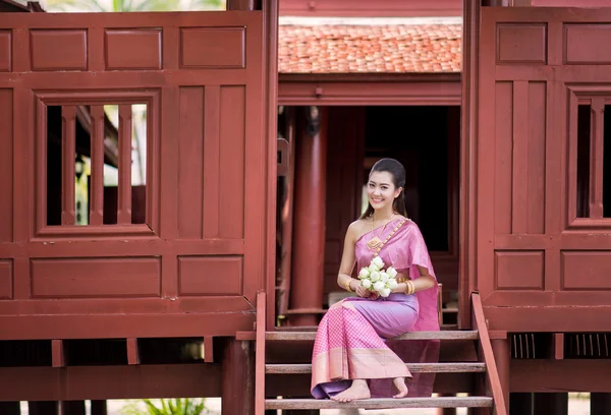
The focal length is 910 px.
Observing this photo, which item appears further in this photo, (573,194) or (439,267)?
(439,267)

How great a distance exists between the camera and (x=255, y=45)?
616cm

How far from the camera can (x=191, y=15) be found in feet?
20.3

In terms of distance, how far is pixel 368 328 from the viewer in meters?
5.46

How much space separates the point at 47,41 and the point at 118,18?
0.51 metres

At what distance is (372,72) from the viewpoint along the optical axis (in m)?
9.66

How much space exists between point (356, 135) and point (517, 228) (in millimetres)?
6138

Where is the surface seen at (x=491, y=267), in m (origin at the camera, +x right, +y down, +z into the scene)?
(1.25, 0.40, 6.15)

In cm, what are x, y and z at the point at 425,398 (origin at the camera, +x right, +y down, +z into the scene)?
(70, 112, 532)

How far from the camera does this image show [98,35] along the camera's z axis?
6191 mm

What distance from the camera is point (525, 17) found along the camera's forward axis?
619cm

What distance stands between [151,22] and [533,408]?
7790 mm

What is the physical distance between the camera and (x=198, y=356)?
650cm

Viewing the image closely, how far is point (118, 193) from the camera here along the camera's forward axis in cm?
625

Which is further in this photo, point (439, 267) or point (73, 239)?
point (439, 267)

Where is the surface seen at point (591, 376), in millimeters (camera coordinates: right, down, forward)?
(1986, 1179, 6336)

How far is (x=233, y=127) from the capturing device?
616 cm

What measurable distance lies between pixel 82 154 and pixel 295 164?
140 inches

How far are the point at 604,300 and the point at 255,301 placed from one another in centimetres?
237

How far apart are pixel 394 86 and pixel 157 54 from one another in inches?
162
